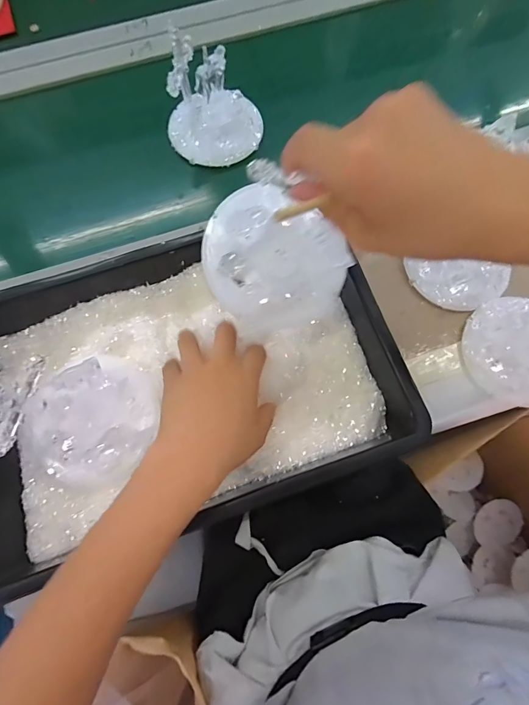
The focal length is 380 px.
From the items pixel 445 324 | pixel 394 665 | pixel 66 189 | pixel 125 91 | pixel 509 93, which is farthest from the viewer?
pixel 509 93

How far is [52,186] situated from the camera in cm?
82.6

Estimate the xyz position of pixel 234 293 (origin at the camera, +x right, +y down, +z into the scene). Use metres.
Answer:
(-0.027, -0.053, 0.338)

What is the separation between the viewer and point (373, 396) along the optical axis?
1.303 feet

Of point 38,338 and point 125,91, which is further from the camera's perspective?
point 125,91

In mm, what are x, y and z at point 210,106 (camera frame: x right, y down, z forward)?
(-75, -342, 522)

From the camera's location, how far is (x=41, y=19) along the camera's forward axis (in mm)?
600

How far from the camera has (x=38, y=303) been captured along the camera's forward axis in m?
0.415

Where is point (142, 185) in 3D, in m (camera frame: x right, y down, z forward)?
(-0.292, -0.401, 0.902)

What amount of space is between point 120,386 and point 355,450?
0.249 metres

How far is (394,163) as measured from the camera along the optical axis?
194 mm

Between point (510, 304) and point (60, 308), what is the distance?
52.3 cm

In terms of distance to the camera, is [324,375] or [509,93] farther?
[509,93]

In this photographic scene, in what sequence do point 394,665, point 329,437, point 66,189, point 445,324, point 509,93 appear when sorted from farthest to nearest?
point 509,93, point 66,189, point 445,324, point 329,437, point 394,665

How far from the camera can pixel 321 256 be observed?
1.111ft

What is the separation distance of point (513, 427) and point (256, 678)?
27.51 inches

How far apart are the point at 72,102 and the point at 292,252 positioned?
26.93 inches

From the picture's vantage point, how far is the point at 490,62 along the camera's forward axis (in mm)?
1471

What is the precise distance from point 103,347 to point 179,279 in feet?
0.362

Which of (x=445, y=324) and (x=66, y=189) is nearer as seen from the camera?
(x=445, y=324)

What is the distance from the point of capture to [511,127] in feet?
1.561

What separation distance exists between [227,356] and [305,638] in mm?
333

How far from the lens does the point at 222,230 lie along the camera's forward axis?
33.2 cm
